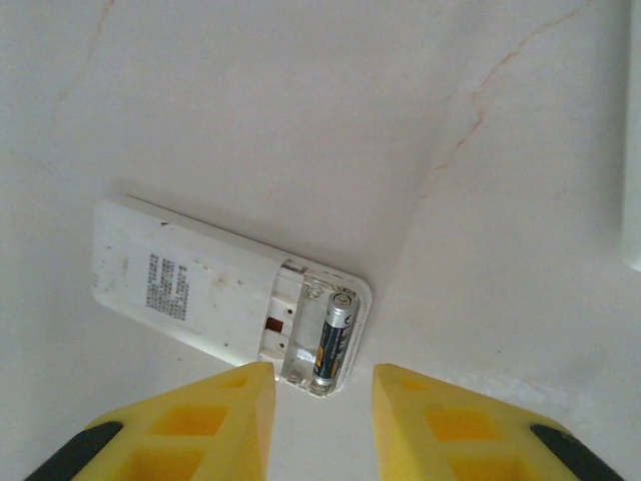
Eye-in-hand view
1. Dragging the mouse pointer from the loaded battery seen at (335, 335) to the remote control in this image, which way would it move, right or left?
left
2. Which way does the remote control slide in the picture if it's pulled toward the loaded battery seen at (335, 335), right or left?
right
